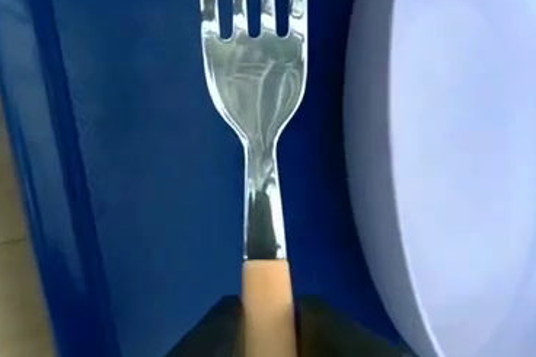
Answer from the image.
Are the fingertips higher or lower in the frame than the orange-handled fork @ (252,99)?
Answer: In the frame, the fingertips appear lower than the orange-handled fork @ (252,99).
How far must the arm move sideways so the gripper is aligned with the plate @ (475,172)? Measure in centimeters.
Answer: Approximately 13.0 cm to the right.
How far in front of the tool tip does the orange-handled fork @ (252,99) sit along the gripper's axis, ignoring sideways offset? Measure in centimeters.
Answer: 1.2 cm in the pointing direction.
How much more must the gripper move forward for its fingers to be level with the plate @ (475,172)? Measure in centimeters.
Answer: Looks like 15.5 cm.
